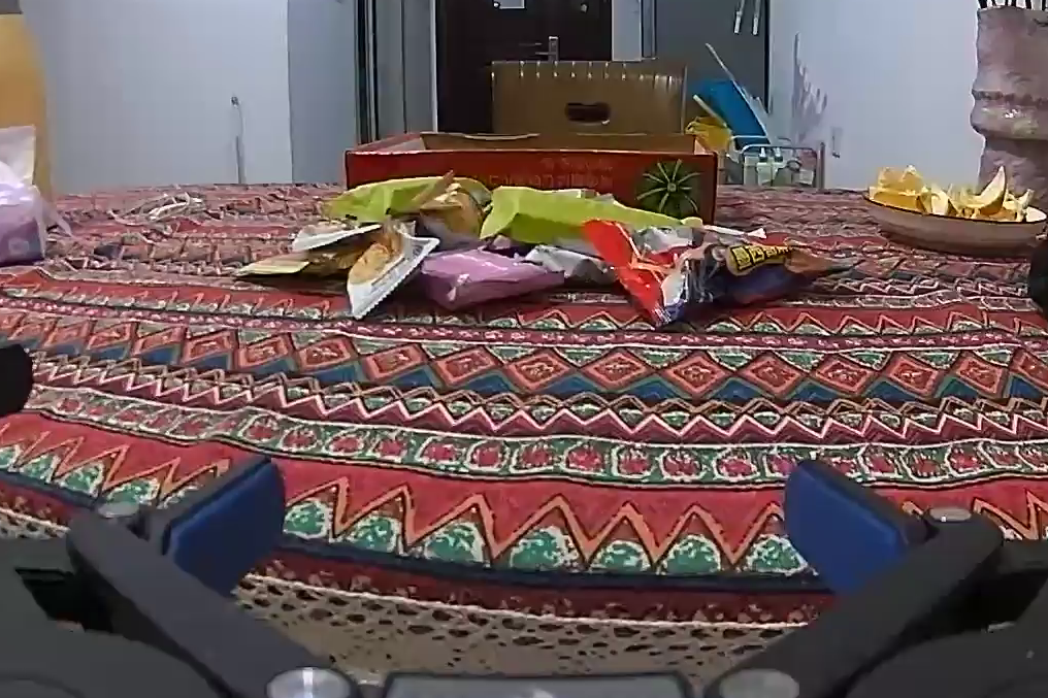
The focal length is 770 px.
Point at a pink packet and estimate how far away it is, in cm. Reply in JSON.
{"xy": [463, 277], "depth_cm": 43.3}
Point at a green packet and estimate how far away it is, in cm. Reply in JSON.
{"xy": [371, 203], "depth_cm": 51.6}
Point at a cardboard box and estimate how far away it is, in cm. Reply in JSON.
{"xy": [613, 166], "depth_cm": 63.5}
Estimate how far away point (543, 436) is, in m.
0.281
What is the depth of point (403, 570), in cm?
20.7
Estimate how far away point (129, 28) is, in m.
2.945
